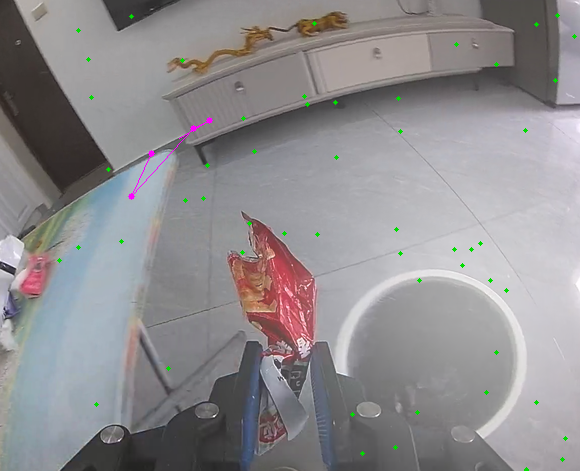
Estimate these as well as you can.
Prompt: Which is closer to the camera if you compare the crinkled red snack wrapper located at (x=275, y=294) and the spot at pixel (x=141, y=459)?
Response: The spot at pixel (x=141, y=459).

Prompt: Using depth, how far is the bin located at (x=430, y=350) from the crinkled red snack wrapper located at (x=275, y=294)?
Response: Approx. 465 millimeters.

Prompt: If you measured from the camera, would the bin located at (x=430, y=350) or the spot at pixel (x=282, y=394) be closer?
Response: The spot at pixel (x=282, y=394).

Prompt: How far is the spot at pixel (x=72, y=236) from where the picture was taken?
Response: Approx. 389 millimeters.

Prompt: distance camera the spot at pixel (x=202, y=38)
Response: Approx. 1283 millimeters.

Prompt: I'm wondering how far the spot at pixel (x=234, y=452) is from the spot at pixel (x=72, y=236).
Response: Approx. 460 millimeters.

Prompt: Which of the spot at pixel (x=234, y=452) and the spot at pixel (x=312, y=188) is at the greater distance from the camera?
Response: The spot at pixel (x=312, y=188).

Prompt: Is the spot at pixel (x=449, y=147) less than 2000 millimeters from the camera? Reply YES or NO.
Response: YES.

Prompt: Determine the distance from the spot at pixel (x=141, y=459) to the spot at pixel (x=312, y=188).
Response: Approx. 1045 millimeters.

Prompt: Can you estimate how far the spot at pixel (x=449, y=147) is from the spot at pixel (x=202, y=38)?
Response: Approx. 1236 millimeters.

